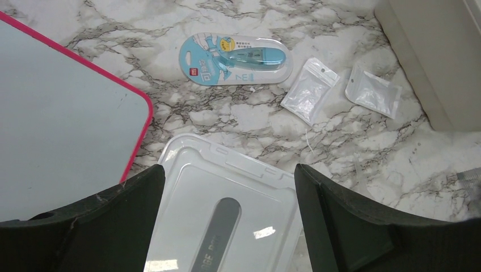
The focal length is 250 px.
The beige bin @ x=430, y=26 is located 0.373 m from the end effector's fingertips.
